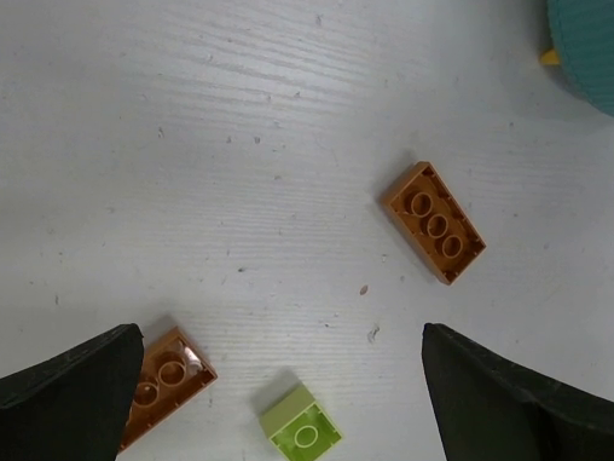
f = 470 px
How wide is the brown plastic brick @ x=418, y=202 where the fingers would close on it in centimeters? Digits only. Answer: 3.3
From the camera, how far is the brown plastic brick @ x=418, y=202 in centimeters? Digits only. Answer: 25.3
